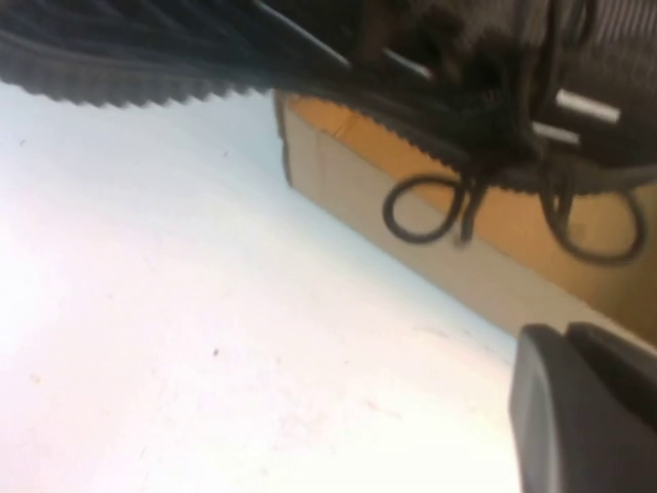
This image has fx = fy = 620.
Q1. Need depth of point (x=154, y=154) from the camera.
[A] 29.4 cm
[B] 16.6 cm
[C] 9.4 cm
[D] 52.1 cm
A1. [D]

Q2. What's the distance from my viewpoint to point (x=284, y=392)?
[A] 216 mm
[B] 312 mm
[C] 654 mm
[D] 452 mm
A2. [D]

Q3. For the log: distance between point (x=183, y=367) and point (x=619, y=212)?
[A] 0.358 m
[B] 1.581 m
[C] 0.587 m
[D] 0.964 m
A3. [A]

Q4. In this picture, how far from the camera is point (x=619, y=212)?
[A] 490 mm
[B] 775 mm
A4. [A]

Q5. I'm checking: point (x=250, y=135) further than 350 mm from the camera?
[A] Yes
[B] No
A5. [A]

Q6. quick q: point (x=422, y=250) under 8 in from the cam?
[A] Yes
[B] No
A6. [B]

